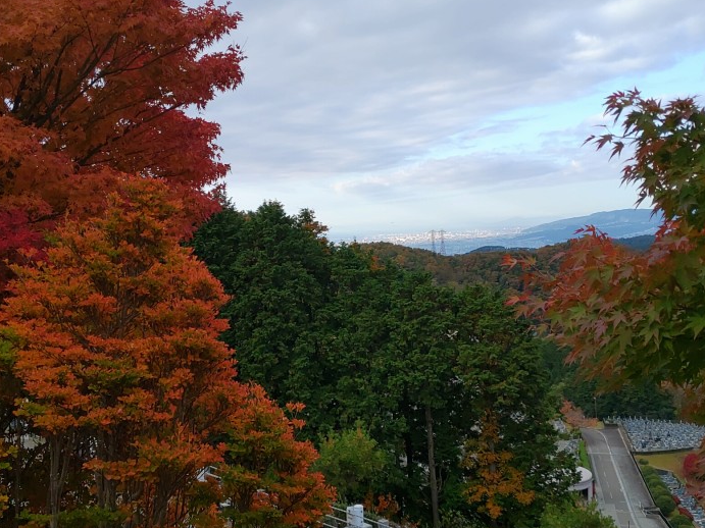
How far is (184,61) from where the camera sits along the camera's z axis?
22.0 feet

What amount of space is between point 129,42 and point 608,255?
516 centimetres

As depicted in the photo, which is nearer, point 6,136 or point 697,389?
point 697,389

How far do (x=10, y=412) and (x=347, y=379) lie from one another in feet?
50.1

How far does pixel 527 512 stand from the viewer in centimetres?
1912

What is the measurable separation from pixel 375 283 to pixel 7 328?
1829 cm

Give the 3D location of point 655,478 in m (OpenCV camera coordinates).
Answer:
(18.95, 13.56, 41.32)

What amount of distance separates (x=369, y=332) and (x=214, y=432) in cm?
1497

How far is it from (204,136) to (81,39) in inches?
77.0

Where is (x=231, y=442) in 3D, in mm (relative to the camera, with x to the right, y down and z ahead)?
(-1268, 1855, 6459)

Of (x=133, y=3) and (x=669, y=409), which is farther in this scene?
(x=669, y=409)

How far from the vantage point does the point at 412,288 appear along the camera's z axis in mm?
21294

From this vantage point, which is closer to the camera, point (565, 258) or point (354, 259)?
point (565, 258)

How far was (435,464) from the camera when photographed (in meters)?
21.2

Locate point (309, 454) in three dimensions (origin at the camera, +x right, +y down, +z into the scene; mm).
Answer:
(-457, 1973, 6523)

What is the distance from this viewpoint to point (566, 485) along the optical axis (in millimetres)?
19389

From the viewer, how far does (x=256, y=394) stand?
22.0 ft

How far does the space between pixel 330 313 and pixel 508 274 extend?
59.6 ft

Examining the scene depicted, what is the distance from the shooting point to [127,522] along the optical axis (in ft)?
19.0

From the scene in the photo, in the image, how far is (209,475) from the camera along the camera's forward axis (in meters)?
7.39

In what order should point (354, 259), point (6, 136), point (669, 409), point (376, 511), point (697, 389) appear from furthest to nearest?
point (669, 409) → point (354, 259) → point (376, 511) → point (6, 136) → point (697, 389)

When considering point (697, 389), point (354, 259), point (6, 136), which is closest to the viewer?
point (697, 389)

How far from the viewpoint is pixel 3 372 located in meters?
5.74
